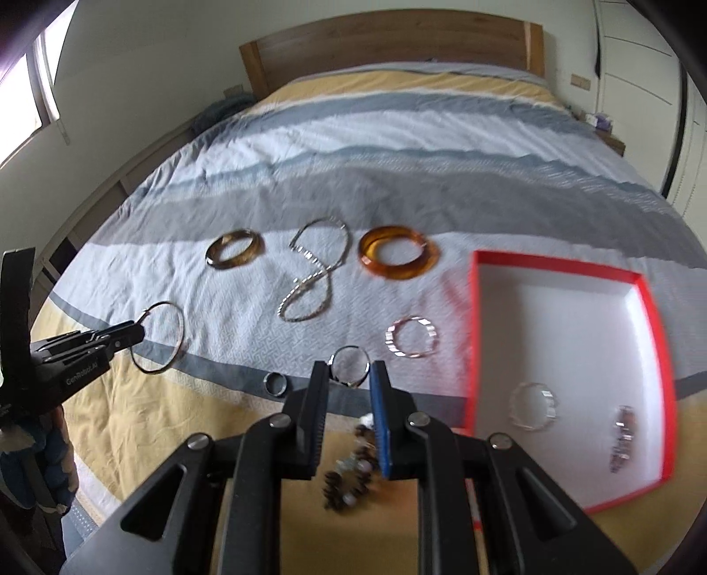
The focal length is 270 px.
Q: Find the distance between the point at (305, 255) and the camera.
A: 29.8 cm.
Q: please estimate depth for the point at (399, 379)
A: 19.5 cm.
Q: the depth at the point at (349, 469)?
A: 15.2 cm.
Q: Tell which is farther away: the point at (157, 114) or the point at (519, 213).
A: The point at (157, 114).
